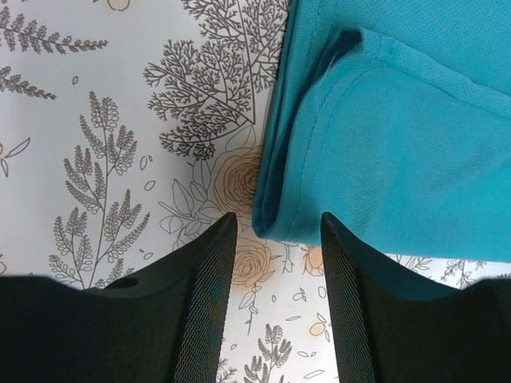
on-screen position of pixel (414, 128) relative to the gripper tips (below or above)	above
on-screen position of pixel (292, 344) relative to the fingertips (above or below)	below
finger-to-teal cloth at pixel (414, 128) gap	3.1 inches
